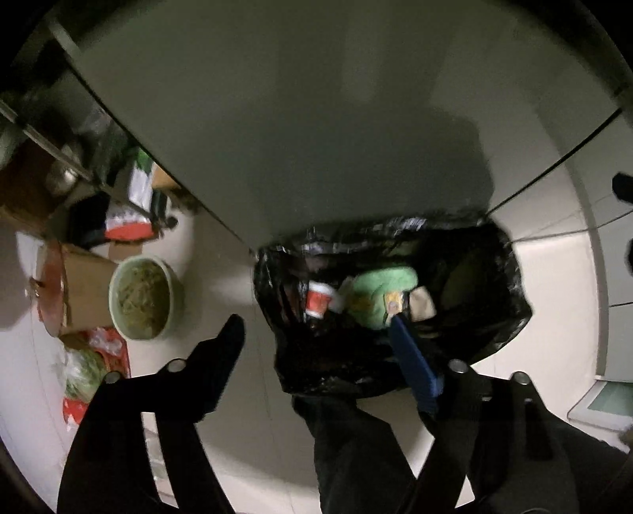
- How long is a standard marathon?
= A standard marathon is about 42.2 kilometres long.
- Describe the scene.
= A wide-angle view looks down at an open bin lined with a black plastic bag, with some colourful litter inside. A large smooth grey panel is behind it, and containers and bagged items sit on the left. Dark gripper jaws reach in from the bottom of the view.
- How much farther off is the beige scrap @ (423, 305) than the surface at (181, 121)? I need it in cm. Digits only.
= 50.5
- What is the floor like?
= Pale, smooth tiles
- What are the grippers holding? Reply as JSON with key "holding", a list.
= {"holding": ["blue object"]}
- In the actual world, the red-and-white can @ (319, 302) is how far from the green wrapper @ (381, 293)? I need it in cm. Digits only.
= 16.0
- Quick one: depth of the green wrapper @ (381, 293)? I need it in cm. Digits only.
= 60.6
